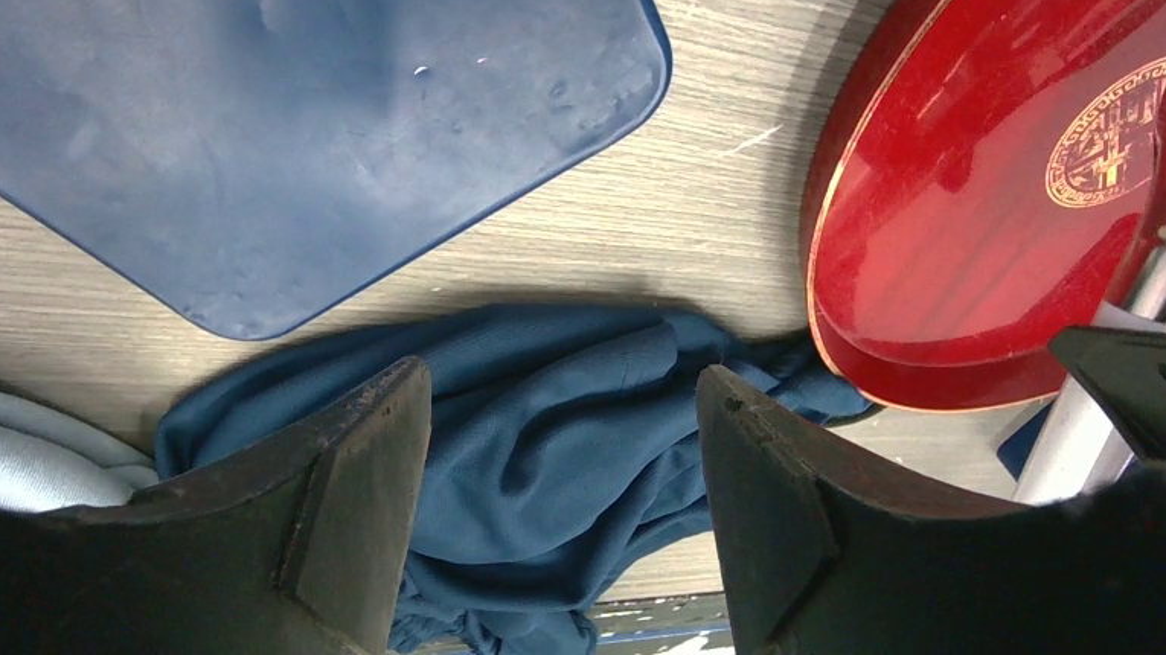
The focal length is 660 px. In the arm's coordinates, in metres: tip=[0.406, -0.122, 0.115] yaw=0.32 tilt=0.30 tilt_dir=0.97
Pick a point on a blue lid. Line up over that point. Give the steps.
Blue lid: pixel (255, 98)
Spot straight below the gripper: (500, 181)
Gap right in the image ~ -0.066 m
Gap up in the image ~ 0.035 m
Image right, in the arm's axes = (cos(yaw), sin(yaw)) = (cos(0.32), sin(0.32)) = (0.949, 0.315)
Image up, in the arm's axes = (-sin(yaw), cos(yaw)) = (-0.315, 0.949)
Move = gap right * image right + gap up * image up = -0.066 * (0.949, 0.315) + 0.035 * (-0.315, 0.949) = (-0.074, 0.012) m
Target = tip + move = (0.406, -0.122) + (-0.074, 0.012) = (0.332, -0.110) m
Length of the move = sqrt((-0.074)**2 + 0.012**2) = 0.075 m
Lined up to begin with (within 0.02 m)? 0.075 >= 0.02, so no
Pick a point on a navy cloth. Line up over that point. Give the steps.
Navy cloth: pixel (564, 488)
Spot straight below the gripper: (500, 181)
Gap right in the image ~ 0.013 m
Gap up in the image ~ -0.130 m
Image right, in the arm's axes = (cos(yaw), sin(yaw)) = (cos(0.32), sin(0.32)) = (0.949, 0.315)
Image up, in the arm's axes = (-sin(yaw), cos(yaw)) = (-0.315, 0.949)
Move = gap right * image right + gap up * image up = 0.013 * (0.949, 0.315) + (-0.130) * (-0.315, 0.949) = (0.053, -0.119) m
Target = tip + move = (0.406, -0.122) + (0.053, -0.119) = (0.459, -0.241) m
Length of the move = sqrt(0.053**2 + (-0.119)**2) = 0.130 m
Lined up to begin with (within 0.02 m)? 0.130 >= 0.02, so no
